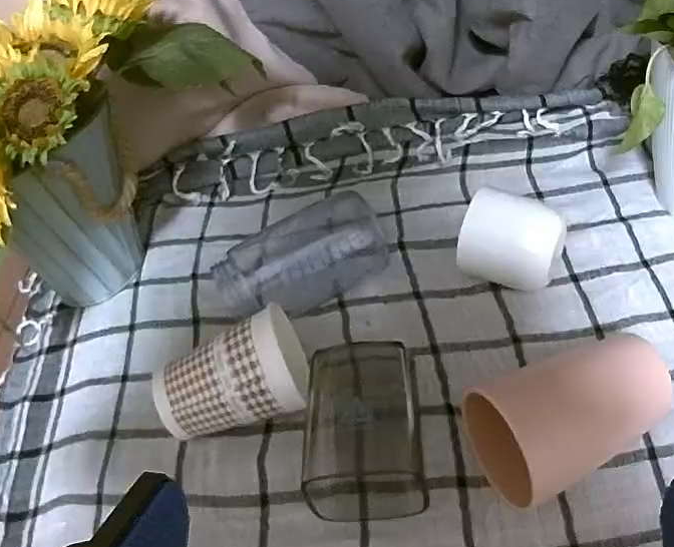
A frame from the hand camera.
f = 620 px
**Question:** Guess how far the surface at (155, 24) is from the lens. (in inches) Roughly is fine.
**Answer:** Approximately 20 inches.

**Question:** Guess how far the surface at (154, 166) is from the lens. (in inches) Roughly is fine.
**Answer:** Approximately 24 inches.

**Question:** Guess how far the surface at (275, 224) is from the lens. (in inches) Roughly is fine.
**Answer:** Approximately 18 inches.

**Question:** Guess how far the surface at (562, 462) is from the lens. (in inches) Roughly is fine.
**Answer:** Approximately 11 inches.

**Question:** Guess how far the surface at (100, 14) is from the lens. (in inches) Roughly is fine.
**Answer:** Approximately 16 inches.

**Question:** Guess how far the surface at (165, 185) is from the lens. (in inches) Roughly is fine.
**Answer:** Approximately 24 inches.

